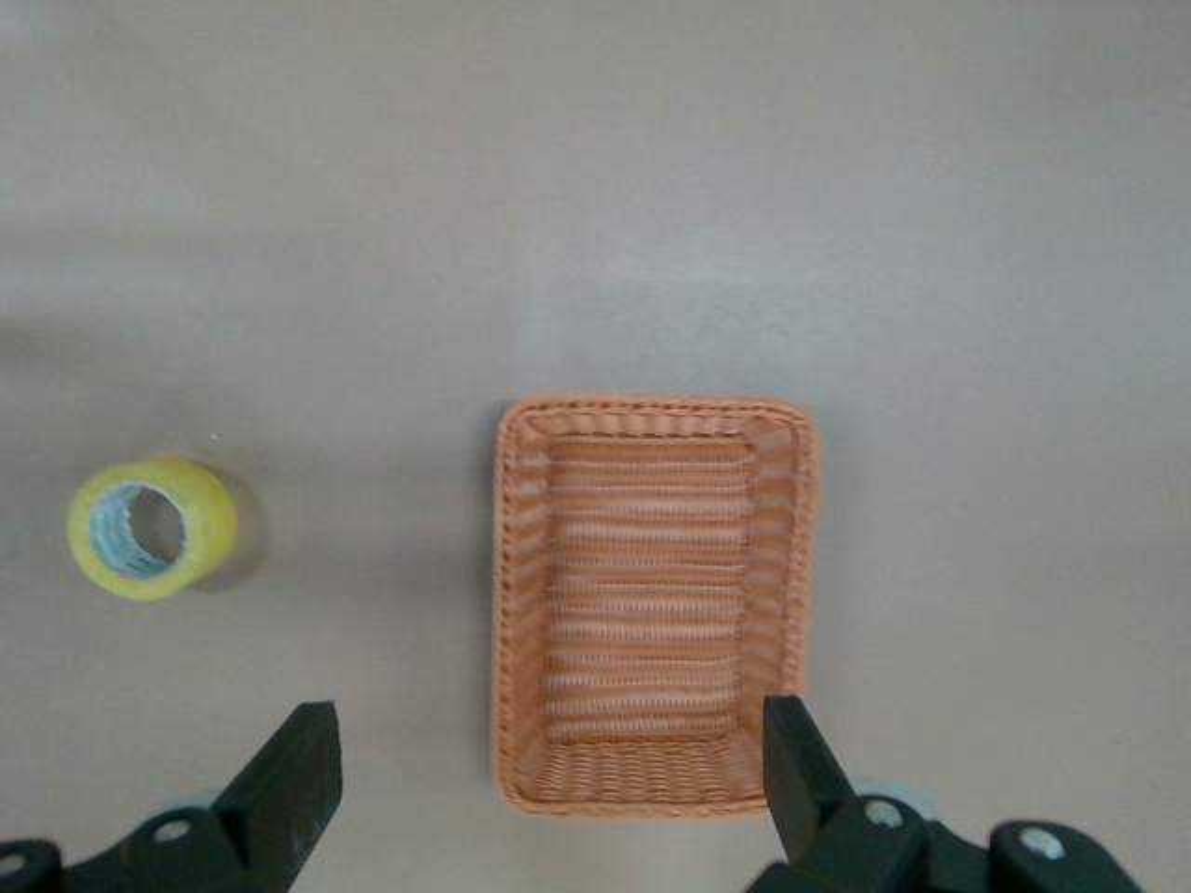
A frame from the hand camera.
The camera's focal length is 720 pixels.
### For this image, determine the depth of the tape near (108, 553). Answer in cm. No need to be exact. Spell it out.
Fifty-eight centimetres.

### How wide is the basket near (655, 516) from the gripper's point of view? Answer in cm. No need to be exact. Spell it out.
Twenty-four centimetres.

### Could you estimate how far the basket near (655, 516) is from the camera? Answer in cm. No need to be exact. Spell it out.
Sixty-one centimetres.

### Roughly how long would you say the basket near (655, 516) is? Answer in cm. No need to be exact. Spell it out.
Thirty-four centimetres.

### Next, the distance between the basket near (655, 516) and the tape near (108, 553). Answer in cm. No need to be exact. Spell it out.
Forty-five centimetres.

